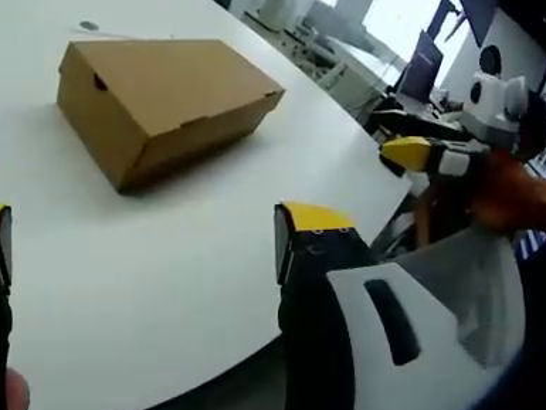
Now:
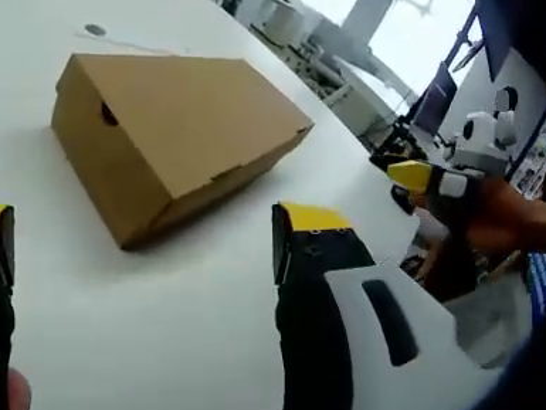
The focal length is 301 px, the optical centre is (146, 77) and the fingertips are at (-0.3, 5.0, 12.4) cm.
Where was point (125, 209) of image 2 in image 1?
[118, 156]
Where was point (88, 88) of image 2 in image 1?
[85, 67]
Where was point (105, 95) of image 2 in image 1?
[98, 71]
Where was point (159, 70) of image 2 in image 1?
[145, 51]
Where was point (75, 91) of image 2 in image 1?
[74, 71]
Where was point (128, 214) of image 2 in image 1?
[120, 160]
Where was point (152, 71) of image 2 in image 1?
[138, 51]
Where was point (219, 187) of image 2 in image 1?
[196, 138]
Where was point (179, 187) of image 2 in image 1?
[155, 129]
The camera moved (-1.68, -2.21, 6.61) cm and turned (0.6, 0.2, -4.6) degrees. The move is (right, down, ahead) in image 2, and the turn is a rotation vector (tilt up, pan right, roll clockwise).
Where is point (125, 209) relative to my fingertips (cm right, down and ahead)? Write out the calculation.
Match in image 1: (118, 156)
Lens distortion: too large to triangulate
Depth ≈ 20.9 cm
Right of the camera ≈ -1.5 cm
Down from the camera ≈ 9.9 cm
Offset = (right, down, depth) - fingertips = (-1.5, 9.9, 20.9) - (-0.3, 5.0, 12.4) = (-1.2, 4.9, 8.5) cm
If I closed now, would that point be between the fingertips? no
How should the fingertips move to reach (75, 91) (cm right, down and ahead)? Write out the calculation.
Match in image 1: (74, 71)
Lens distortion: small
Without the rotation = (74, 71) rotated by (-0.6, -0.2, 4.6) degrees = (73, 68)
Parallax in y = 68 - 91 = -23 px
Pixels from centre = 68 - 77 = -9 px
Depth = (focal length × move down - pixels from centre × move ahead) / parallax = (301 × (-2.21) - (-9) × 6.61) / (-23) = (-665.21 - (-59.49)) / (-23) = -605.72 / (-23) = 26.3 cm
Right of the camera = (x - centre x) × depth / focal length = (75 - 146) × 26.3 / 301 = -6.2 cm
Down from the camera = (y - centre y) × depth / focal length = (91 - 77) × 26.3 / 301 = 1.2 cm
Offset = (right, down, depth) - fingertips = (-6.2, 1.2, 26.3) - (-0.3, 5.0, 12.4) = (-5.9, -3.8, 13.9) cm
If I closed now, would that point be between the fingertips? no
